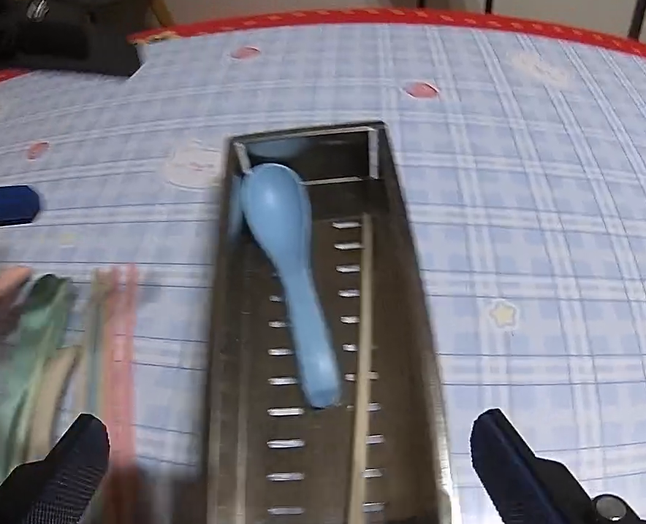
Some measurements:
Camera-to-pixel <522, 490> range? Measure in cm. 8.0 cm
I want to know how far pixel <294, 330> is from the camera. Measure in cm. 21.3 cm
Estimate the distance between the camera and pixel <44, 183>. Measure in cm. 32.8 cm
